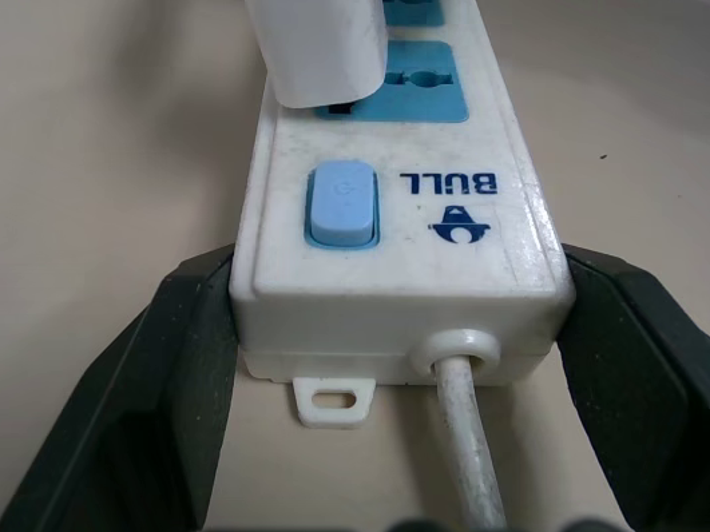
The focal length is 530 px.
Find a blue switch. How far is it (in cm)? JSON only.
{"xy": [342, 193], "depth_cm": 9.2}
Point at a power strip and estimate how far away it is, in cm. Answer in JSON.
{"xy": [399, 249], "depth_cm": 8.9}
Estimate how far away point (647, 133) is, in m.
0.164
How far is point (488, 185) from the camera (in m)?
0.099
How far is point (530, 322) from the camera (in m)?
0.088
